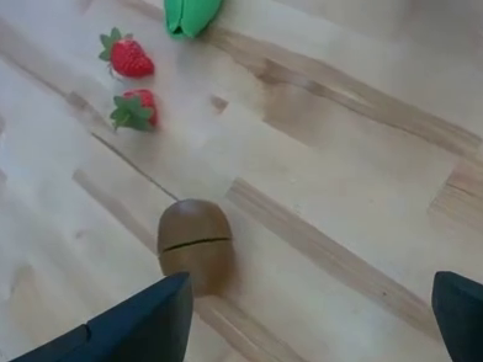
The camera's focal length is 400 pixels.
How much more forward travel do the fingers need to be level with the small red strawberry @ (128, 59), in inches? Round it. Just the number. 10
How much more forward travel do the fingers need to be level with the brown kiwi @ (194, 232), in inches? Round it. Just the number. 5
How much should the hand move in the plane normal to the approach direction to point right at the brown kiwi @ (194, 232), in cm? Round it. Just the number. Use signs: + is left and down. [7, 4]
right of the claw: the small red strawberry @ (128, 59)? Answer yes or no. No.
